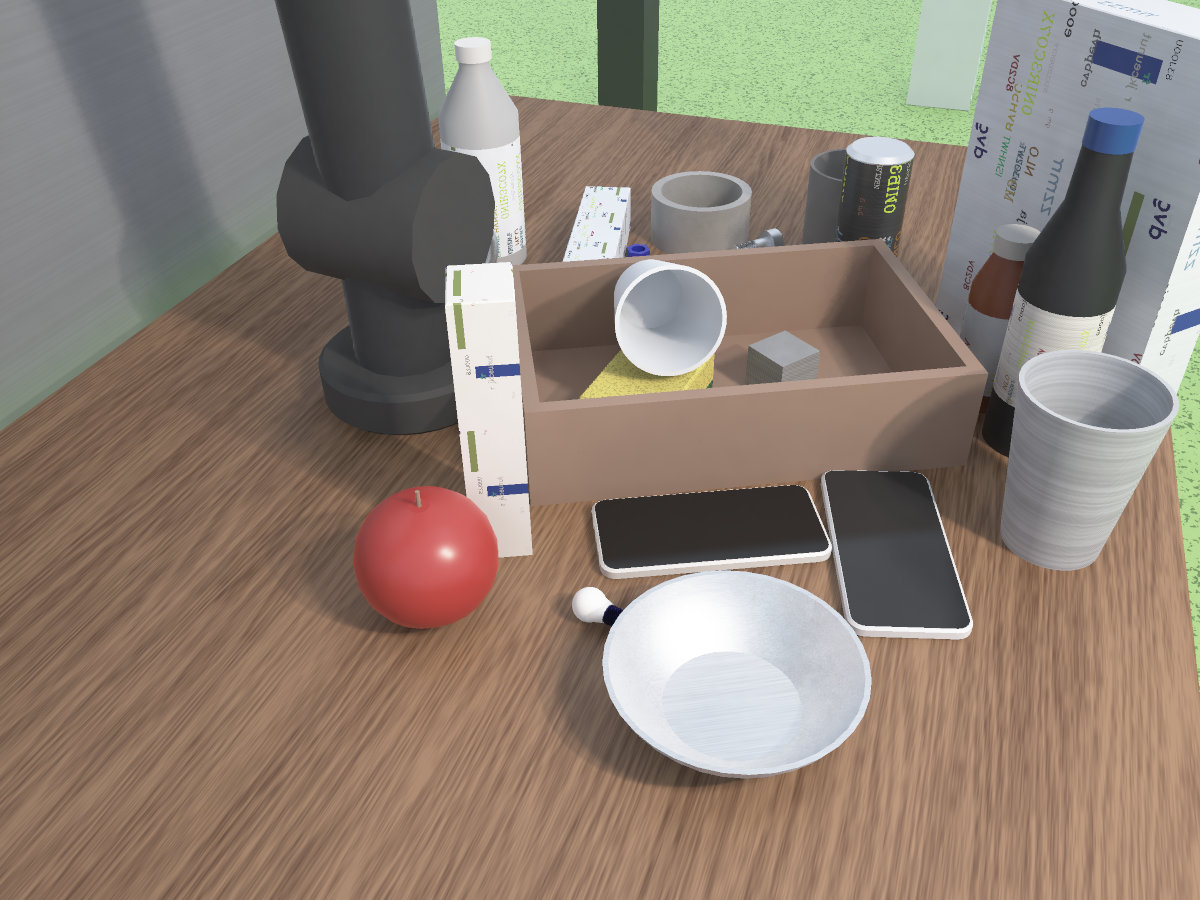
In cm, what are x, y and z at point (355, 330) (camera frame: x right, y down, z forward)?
(-17.5, -8.5, 75.5)

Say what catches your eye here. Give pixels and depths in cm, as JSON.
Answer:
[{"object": "box", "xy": [490, 398], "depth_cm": 58.6}, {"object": "phone", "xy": [893, 556], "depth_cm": 64.3}]

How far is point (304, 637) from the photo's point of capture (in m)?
0.607

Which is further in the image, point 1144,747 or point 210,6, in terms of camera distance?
point 210,6

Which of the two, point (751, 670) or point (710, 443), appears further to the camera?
point (710, 443)

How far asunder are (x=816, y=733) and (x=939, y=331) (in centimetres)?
32.1

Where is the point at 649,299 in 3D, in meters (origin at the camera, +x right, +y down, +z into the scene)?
(0.037, -0.114, 0.799)

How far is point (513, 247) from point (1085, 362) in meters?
0.510

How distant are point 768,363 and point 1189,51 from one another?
31.7 cm

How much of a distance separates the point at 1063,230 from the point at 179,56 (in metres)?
0.747

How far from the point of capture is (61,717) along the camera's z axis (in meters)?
0.563

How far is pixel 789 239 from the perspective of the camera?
101.2cm

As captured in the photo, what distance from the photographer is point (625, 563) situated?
2.103 feet

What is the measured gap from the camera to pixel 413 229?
665 mm

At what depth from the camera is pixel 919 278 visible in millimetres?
946

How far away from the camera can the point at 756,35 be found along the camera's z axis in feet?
12.116

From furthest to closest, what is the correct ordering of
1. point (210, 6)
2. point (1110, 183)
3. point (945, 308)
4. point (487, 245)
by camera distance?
point (210, 6)
point (945, 308)
point (487, 245)
point (1110, 183)

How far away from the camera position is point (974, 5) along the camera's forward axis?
113.74 inches
